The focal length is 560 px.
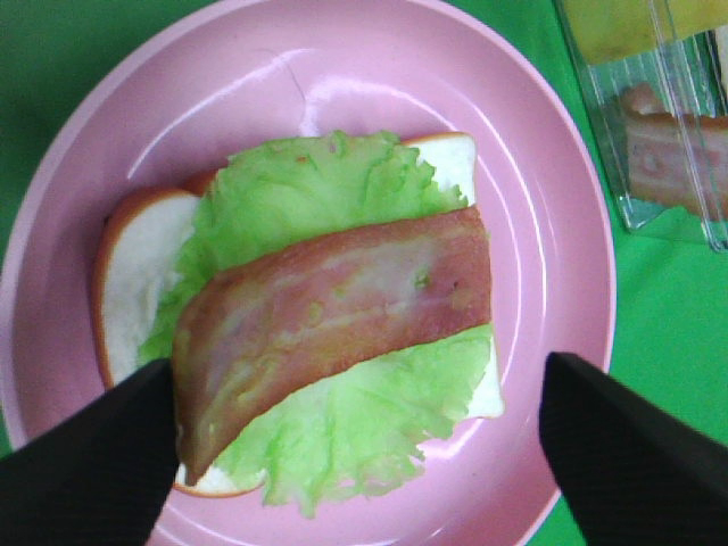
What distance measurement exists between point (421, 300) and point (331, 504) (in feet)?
0.271

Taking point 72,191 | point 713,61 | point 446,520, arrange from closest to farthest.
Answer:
point 72,191, point 446,520, point 713,61

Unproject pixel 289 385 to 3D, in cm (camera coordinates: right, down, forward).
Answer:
(-1.8, 3.5, 14.3)

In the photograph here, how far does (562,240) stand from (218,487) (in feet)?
0.516

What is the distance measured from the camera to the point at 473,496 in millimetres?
219

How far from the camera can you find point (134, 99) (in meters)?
0.148

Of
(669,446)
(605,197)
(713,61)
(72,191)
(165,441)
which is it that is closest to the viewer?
(669,446)

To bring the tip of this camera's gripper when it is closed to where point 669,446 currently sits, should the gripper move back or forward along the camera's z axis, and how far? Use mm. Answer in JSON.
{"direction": "back", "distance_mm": 39}

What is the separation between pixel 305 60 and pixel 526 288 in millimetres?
127

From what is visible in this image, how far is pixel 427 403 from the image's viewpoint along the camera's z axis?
193mm

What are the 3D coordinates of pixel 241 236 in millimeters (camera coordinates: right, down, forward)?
(-34, -3, 158)

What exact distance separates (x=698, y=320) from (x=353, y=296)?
233 mm

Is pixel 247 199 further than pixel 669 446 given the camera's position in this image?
Yes

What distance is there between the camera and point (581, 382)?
0.337 feet

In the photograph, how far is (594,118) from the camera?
261 millimetres

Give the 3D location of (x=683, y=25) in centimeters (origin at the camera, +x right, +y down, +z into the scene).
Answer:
(11.7, -8.1, 20.7)

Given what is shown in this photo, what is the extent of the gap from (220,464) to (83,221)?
0.079 m

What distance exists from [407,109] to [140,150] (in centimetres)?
9.4

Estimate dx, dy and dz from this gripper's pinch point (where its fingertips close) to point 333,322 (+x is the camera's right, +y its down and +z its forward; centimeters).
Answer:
(-0.8, -1.1, 3.4)

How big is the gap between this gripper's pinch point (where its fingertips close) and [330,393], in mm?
58

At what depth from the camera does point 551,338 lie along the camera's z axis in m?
0.234

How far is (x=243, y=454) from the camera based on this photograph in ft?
0.548

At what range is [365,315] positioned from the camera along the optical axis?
16.2 cm

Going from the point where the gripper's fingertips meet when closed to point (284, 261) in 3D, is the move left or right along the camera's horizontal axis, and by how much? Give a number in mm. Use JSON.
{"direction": "left", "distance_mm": 21}

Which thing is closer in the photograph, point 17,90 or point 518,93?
point 17,90

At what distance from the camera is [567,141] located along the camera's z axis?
0.213 meters
